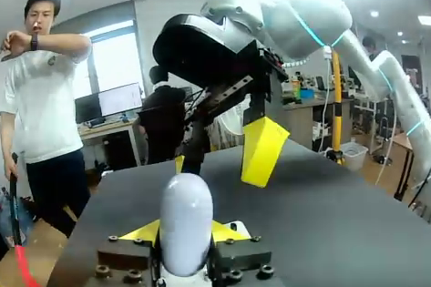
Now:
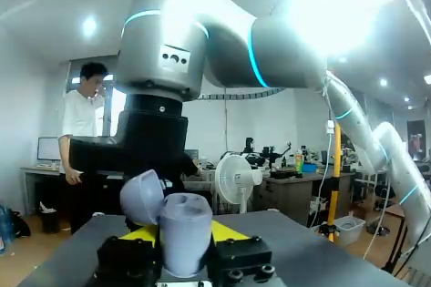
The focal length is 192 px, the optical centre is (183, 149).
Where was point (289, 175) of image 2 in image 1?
[287, 101]
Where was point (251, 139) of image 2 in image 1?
hidden
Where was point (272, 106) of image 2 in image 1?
hidden
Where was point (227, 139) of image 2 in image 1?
hidden
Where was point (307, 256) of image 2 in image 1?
[327, 183]
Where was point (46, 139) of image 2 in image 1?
hidden
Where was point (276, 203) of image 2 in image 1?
hidden
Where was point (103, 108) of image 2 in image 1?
[86, 67]
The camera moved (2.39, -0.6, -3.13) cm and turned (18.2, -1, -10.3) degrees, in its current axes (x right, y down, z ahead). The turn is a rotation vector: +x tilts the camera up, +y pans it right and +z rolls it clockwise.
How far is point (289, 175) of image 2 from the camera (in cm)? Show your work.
Match in image 1: (287, 101)
Lens distortion: too large to triangulate
Depth: about 146.9 cm
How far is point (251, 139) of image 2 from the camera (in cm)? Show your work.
Match in image 1: hidden, so can't triangulate
Depth: about 207.7 cm
